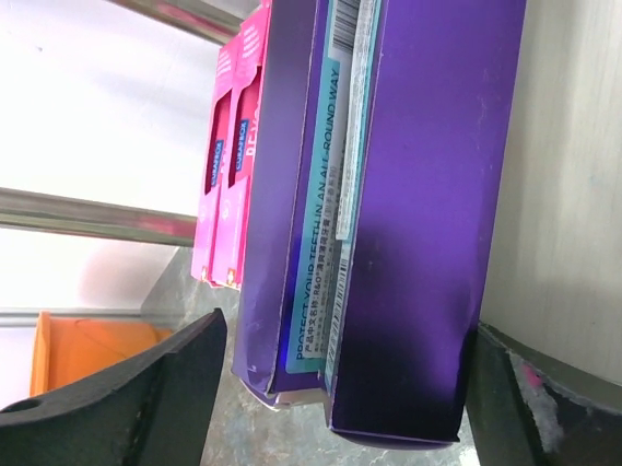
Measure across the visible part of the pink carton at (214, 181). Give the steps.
True size ≈ 15.6 cm
Endpoints: (202, 280), (233, 39)
Size in the image = √((233 − 202)² + (280 − 39)²) = 243 px
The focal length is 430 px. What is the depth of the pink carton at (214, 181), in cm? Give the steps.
Depth = focal length × true size ÷ size in the image = 430 × 15.6 ÷ 243 = 27.6 cm
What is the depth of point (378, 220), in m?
0.121
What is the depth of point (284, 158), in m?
0.165
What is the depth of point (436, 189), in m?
0.122
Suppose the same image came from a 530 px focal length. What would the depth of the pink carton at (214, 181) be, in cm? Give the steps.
Depth = focal length × true size ÷ size in the image = 530 × 15.6 ÷ 243 = 34.0 cm
